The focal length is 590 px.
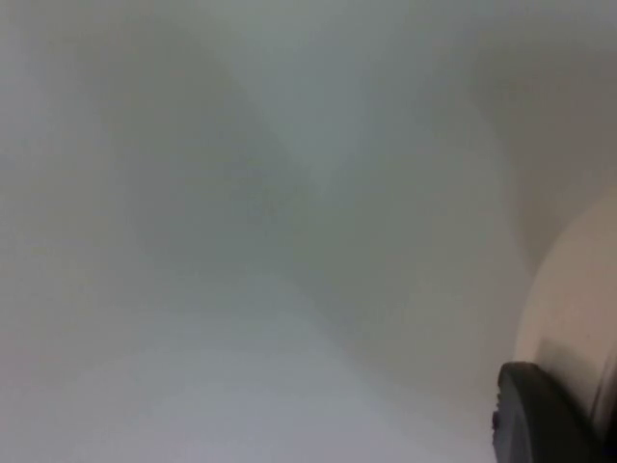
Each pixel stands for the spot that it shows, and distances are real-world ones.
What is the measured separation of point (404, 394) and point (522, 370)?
0.11m

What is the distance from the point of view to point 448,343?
0.22 metres

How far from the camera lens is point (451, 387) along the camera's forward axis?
218mm

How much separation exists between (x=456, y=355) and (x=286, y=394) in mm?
64

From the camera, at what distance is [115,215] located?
209 mm

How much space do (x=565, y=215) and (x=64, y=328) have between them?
0.18 metres

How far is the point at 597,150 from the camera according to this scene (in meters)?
0.20

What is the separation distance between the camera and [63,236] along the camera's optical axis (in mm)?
210

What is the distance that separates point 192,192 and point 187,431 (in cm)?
8.9

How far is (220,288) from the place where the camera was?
21.3 centimetres

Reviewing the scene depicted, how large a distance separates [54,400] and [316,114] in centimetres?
14.2

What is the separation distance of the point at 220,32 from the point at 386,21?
5.5 centimetres

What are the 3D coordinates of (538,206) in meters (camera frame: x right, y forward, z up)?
(0.079, 0.208, 0.012)

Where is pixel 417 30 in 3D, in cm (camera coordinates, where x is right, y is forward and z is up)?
(3.5, 19.8, 7.1)

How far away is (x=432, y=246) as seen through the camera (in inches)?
8.24

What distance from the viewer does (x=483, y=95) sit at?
20.2 cm

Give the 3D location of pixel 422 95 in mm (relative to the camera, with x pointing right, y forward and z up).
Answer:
(37, 199, 49)

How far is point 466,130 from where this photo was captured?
20.1cm
